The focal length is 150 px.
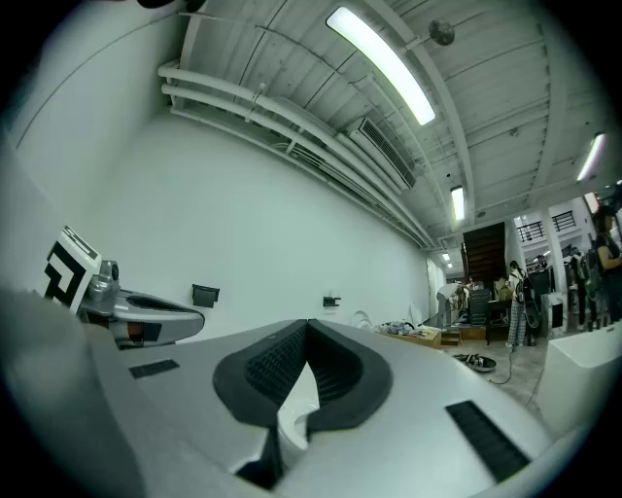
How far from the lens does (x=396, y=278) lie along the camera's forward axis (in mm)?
2470

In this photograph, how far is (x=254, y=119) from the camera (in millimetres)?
1057

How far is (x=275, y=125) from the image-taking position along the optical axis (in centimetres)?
113.7

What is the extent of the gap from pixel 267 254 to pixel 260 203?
47.3 centimetres

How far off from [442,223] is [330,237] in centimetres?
326.0

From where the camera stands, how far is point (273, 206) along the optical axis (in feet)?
4.45

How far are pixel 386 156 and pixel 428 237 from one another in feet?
8.64

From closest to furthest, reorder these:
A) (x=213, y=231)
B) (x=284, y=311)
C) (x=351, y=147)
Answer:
(x=213, y=231), (x=284, y=311), (x=351, y=147)

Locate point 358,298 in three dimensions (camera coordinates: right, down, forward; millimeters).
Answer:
(603, 653, 1749)

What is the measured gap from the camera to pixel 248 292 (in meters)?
1.06

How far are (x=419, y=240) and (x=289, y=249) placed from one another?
3653mm

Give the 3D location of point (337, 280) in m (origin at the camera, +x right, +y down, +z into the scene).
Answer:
(0.308, 0.385, 1.612)

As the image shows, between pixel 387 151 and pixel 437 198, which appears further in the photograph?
pixel 437 198

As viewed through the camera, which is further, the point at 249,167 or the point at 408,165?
the point at 408,165

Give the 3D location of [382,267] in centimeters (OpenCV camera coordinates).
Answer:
(117.4, 35.2, 224.2)

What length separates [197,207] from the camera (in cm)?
96.2

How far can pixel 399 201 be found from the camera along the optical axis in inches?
80.87

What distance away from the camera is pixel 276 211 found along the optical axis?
136.4cm

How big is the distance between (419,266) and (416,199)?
79.19 inches

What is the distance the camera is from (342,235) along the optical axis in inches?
71.93

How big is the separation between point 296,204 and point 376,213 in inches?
58.83

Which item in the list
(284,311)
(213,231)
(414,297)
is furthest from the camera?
(414,297)

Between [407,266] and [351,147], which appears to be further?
[407,266]
